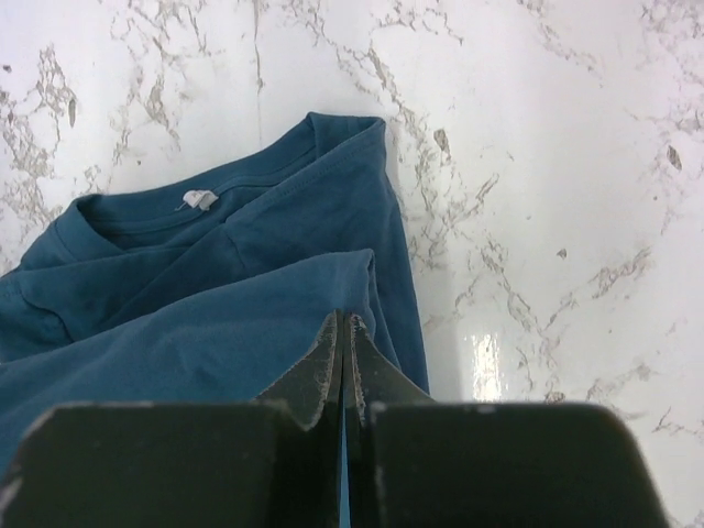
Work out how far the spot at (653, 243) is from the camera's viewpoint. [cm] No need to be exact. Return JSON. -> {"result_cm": 24}
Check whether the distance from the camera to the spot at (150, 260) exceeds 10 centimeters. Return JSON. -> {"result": true}
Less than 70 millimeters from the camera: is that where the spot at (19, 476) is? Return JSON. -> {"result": true}
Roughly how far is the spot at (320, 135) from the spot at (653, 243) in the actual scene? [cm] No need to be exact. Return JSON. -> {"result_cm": 20}
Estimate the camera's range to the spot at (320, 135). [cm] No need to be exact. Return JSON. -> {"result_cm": 26}
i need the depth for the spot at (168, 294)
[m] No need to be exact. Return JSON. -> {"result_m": 0.26}
